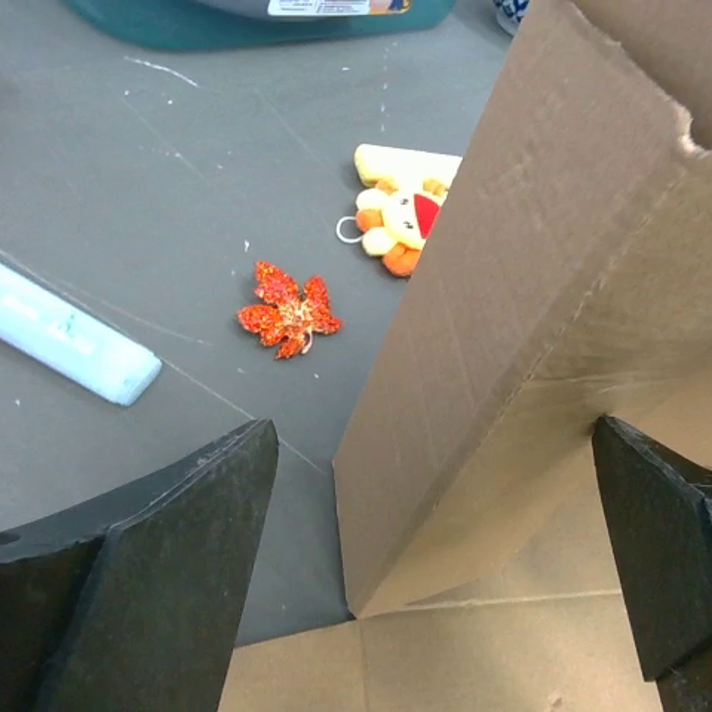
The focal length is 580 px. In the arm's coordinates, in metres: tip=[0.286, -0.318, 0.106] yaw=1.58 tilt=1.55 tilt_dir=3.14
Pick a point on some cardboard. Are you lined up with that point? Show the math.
Cardboard: at (638, 238)
Where the gripper would land if lowered straight down: (434, 431)
Gap right in the picture ≈ 0.003 m
Gap up in the picture ≈ -0.011 m (as if seen from straight overhead; perspective puts the point's pixel above the landing spot)
Picture right, in the arm's axes = (cos(yaw), sin(yaw)) = (cos(1.58), sin(1.58)) = (-0.009, 1.000)
Picture up, in the arm's axes = (-sin(yaw), cos(yaw)) = (-1.000, -0.009)
Move = gap right · picture right + gap up · picture up = 0.003 · (-0.009, 1.000) + (-0.011) · (-1.000, -0.009) = (0.011, 0.003) m
Goal = tip + move = (0.286, -0.318) + (0.011, 0.003) = (0.297, -0.315) m
Distance to move = √(0.011² + 0.003²) = 0.011 m
Lined up (within 0.02 m)? 0.011 < 0.02, so yes
